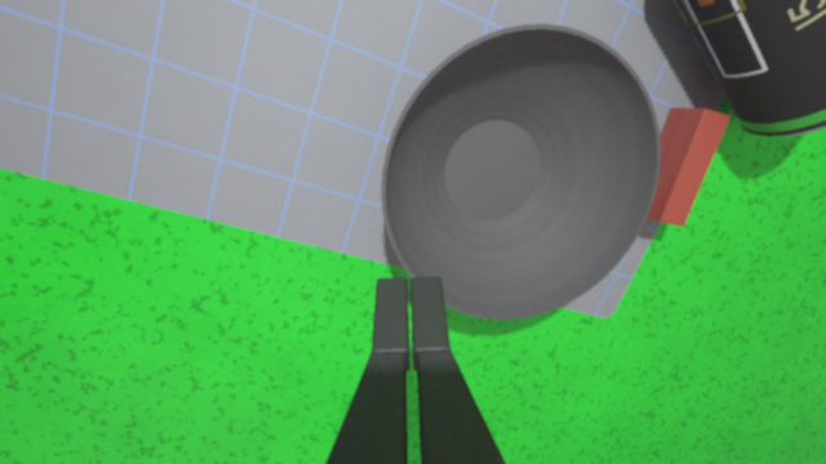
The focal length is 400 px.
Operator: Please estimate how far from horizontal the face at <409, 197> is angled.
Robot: About 46 deg.
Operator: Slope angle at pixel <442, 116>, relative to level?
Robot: About 43 deg.
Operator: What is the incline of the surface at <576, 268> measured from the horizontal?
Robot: About 57 deg.
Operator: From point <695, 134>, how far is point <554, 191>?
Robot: About 9 centimeters.
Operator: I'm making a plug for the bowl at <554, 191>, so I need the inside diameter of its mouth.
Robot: About 14 centimeters.
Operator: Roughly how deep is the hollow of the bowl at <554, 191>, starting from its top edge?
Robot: About 5 centimeters.
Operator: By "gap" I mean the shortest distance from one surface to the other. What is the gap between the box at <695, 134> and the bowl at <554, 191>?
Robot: About 4 centimeters.
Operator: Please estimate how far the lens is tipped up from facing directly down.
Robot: About 21 deg.
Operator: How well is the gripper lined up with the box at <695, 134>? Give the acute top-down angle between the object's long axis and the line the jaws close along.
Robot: About 76 deg.
